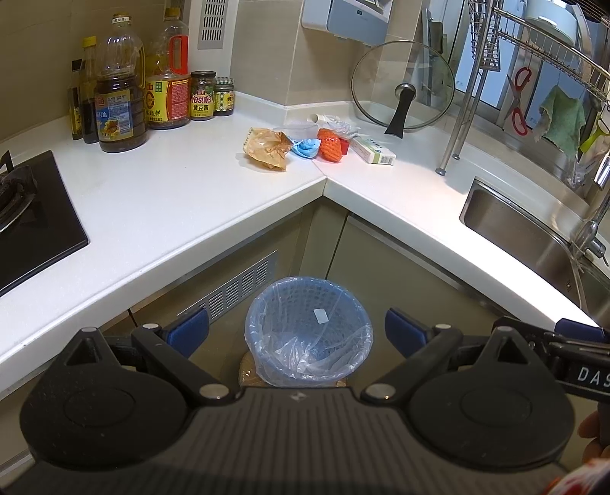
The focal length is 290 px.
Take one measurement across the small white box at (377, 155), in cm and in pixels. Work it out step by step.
Actual span ≈ 10.6 cm
Edges: (352, 138), (391, 165)
Span in the image = sqrt((391 - 352)^2 + (165 - 138)^2) = 47 px
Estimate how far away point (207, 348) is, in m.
0.516
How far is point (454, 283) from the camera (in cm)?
42.7
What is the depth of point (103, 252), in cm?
27.9
